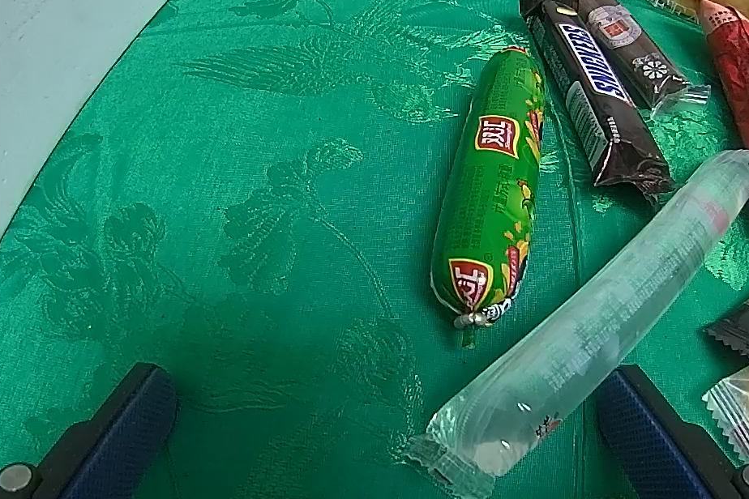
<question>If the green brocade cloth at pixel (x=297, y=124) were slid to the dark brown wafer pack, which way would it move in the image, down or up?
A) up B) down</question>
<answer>A)</answer>
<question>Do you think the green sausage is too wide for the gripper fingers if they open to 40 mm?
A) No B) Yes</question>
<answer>A)</answer>
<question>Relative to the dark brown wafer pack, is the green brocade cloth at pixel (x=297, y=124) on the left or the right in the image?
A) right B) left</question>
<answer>B)</answer>
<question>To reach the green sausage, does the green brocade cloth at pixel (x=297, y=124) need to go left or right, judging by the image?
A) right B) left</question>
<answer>A)</answer>
